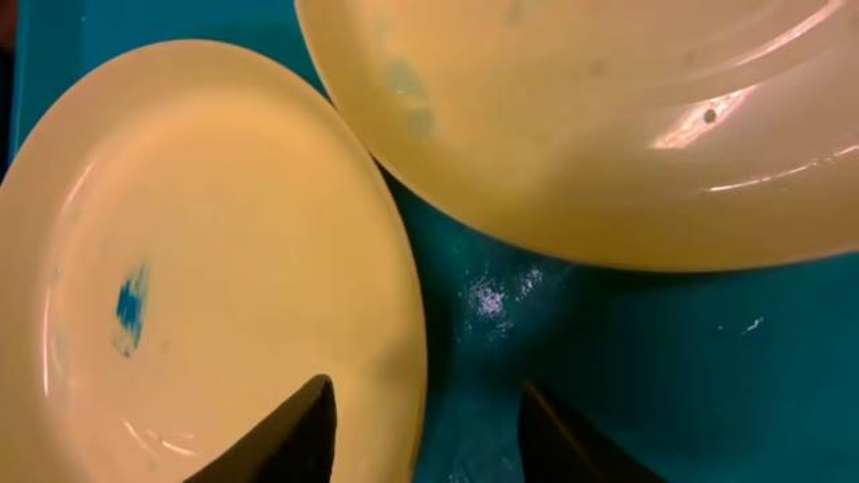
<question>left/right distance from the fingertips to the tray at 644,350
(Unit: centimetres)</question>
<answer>Maybe 5.5 cm right.</answer>
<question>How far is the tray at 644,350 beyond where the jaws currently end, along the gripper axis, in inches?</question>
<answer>Around 0.6 in to go.</answer>
